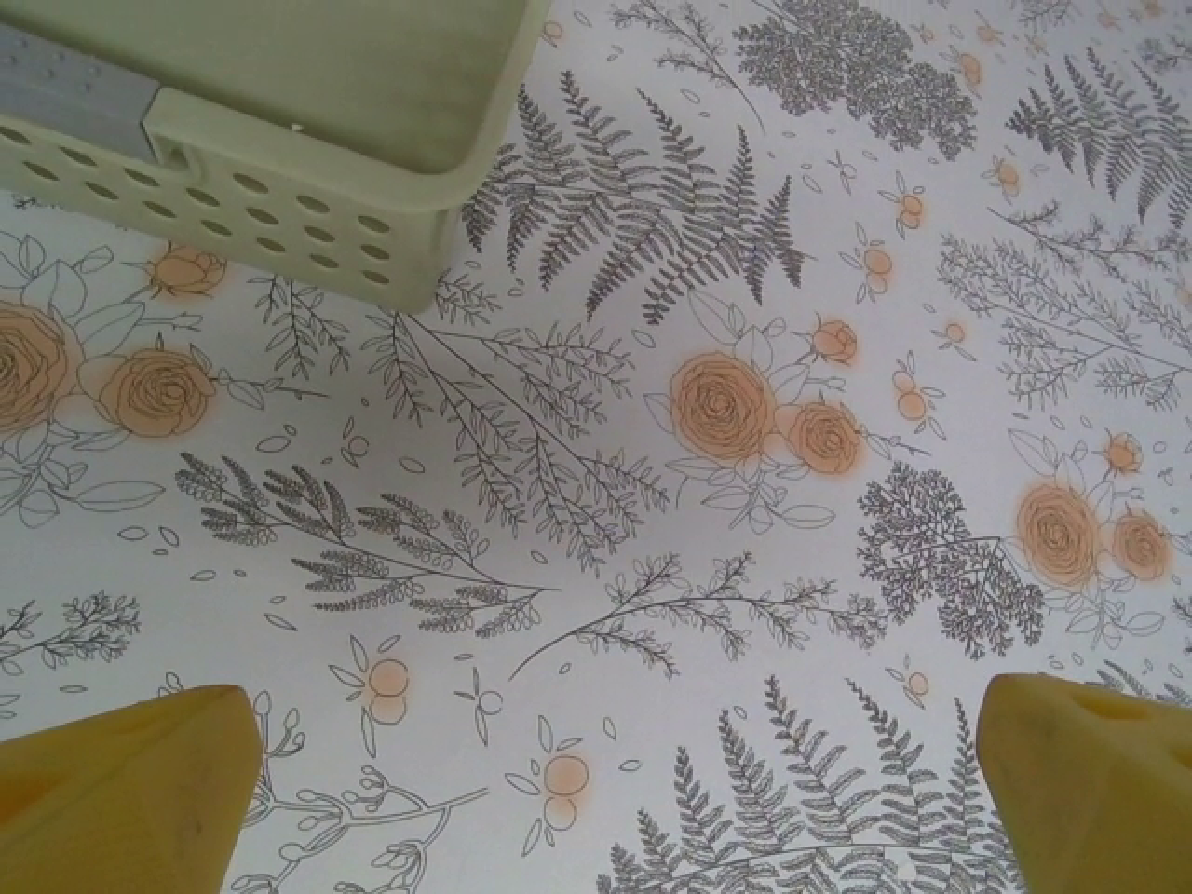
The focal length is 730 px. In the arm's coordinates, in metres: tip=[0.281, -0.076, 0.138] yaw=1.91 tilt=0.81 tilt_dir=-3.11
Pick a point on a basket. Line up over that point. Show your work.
Basket: at (308, 140)
Spot straight below the gripper: (483, 696)
Gap right in the image ≈ -0.052 m
Gap up in the image ≈ 0.110 m
Image right, in the arm's axes = (cos(yaw), sin(yaw)) = (cos(1.91), sin(1.91)) = (-0.333, 0.943)
Image up, in the arm's axes = (-sin(yaw), cos(yaw)) = (-0.943, -0.333)
Move = gap right × image right + gap up × image up = -0.052 × (-0.333, 0.943) + 0.110 × (-0.943, -0.333) = (-0.086, -0.086) m
Goal = tip + move = (0.281, -0.076) + (-0.086, -0.086) = (0.195, -0.162) m
Length of the move = √((-0.086)² + (-0.086)²) = 0.122 m
Lined up to begin with (within 0.02 m)? 0.122 ≥ 0.02, so no
